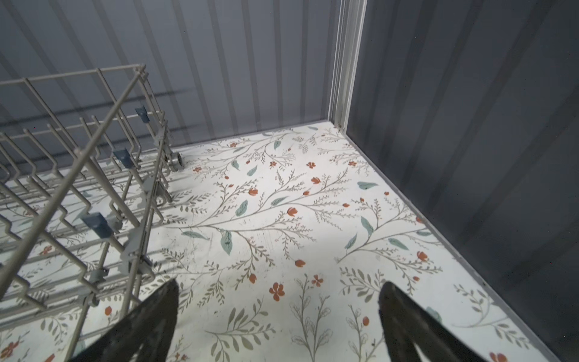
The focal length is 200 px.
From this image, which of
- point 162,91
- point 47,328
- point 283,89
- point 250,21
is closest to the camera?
point 47,328

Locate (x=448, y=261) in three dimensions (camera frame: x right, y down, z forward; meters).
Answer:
(0.196, 0.093, 0.234)

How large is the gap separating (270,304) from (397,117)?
0.33 meters

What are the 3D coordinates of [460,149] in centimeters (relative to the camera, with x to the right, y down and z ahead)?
(22.6, -3.1, 25.3)

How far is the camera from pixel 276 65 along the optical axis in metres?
0.43

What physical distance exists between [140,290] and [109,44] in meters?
0.37

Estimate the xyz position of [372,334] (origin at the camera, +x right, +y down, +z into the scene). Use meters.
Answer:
(0.088, 0.139, 0.190)

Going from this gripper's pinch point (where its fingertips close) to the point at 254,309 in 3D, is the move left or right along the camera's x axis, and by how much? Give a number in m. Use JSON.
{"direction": "left", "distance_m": 0.025}

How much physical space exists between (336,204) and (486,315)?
18.0cm

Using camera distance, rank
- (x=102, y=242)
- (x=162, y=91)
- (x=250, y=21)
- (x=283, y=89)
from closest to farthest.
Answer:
(x=102, y=242) → (x=250, y=21) → (x=162, y=91) → (x=283, y=89)

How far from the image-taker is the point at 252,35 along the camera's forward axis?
15.23 inches

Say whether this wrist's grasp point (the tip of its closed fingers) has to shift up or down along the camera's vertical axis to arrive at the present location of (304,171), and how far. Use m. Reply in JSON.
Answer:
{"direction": "up", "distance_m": 0.058}

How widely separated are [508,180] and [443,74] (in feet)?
0.45

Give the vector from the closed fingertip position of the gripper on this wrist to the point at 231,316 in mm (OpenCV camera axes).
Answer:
(-48, 83, 113)

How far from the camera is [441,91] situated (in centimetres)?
26.3

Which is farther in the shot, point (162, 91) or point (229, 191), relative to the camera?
point (162, 91)

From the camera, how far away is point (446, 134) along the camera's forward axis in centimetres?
26.6

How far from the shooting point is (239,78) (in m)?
0.42

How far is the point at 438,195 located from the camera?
296mm

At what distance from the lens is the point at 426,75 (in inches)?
11.01

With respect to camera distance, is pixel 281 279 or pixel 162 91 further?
pixel 162 91

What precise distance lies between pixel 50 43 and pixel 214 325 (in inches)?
18.59

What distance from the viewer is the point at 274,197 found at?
0.32 m

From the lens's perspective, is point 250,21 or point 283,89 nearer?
point 250,21

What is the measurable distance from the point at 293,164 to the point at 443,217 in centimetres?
24.0

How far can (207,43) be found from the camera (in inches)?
14.83

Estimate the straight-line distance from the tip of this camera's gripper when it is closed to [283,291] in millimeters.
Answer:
143
